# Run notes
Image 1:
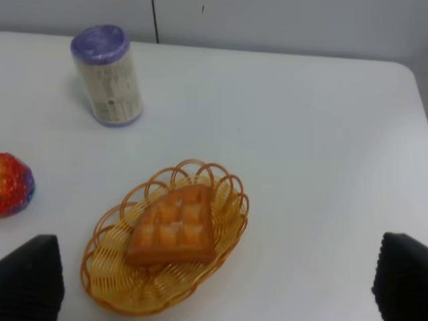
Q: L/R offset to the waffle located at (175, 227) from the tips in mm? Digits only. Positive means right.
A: -33
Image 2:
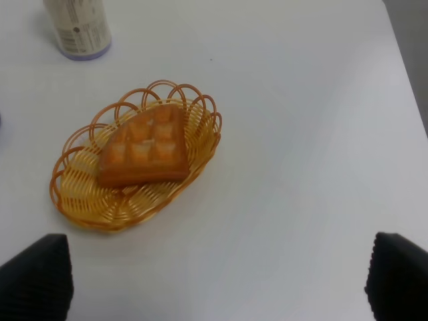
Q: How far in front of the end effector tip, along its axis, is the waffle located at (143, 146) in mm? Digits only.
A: 252
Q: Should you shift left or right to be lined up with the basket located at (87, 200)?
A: left
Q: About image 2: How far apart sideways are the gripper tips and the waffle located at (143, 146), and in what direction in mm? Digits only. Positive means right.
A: -60
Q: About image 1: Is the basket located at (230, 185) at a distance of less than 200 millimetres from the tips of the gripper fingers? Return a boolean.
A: false
